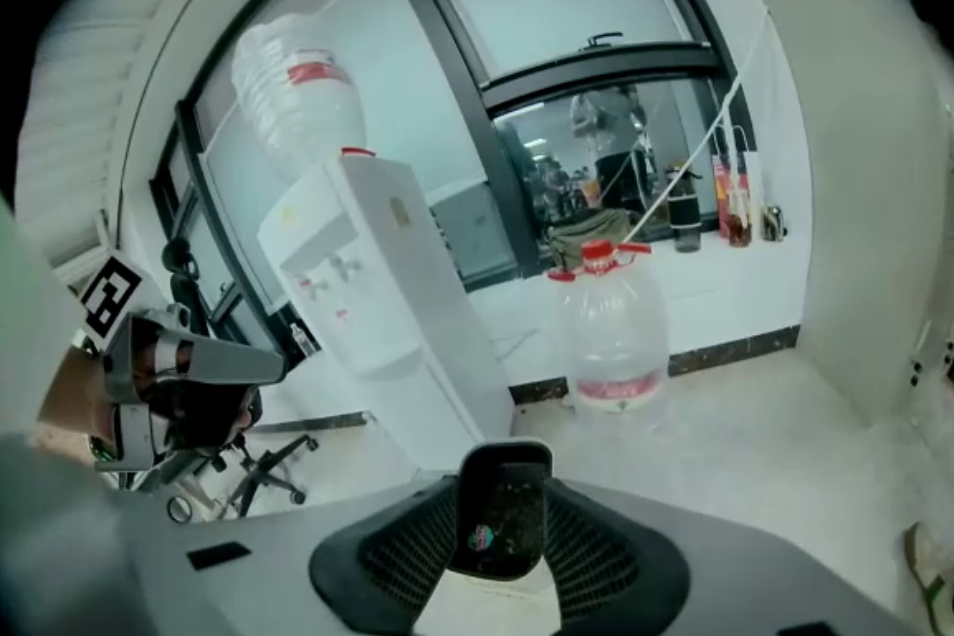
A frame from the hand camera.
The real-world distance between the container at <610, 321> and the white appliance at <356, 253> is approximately 51 cm.
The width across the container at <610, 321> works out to 23 cm.
